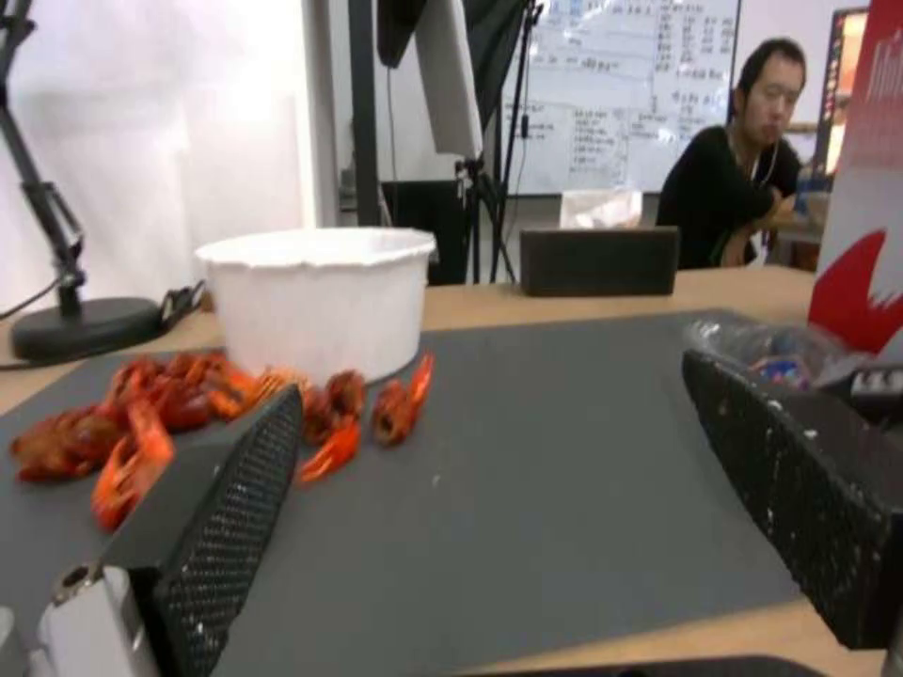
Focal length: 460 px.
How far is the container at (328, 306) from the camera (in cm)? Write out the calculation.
Physical size: about 18.0 cm
Edges: (216, 311), (423, 302)
Size in the image = sqrt((423 - 216)^2 + (311 - 302)^2) = 207 px
Distance from the camera = focal length * physical size / size in the image = 460 * 18.0 / 207 = 40.0 cm
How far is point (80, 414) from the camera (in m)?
0.297
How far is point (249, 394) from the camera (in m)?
0.351
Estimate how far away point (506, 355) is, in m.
0.474
